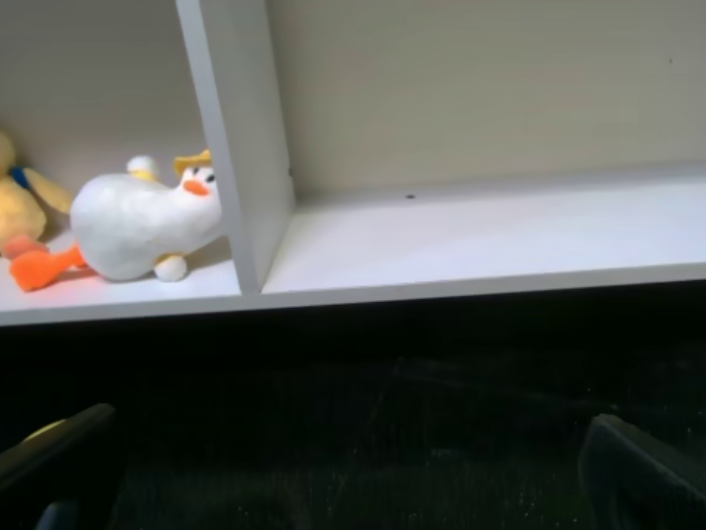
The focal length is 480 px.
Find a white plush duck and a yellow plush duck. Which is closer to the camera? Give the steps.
White plush duck: pixel (144, 223), depth ≈ 32.4 cm
Yellow plush duck: pixel (0, 215), depth ≈ 39.7 cm
Depths: 32.4 < 39.7
Closer to the camera: white plush duck
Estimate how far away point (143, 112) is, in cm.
43.0
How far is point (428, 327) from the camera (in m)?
0.412
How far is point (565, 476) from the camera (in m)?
0.276
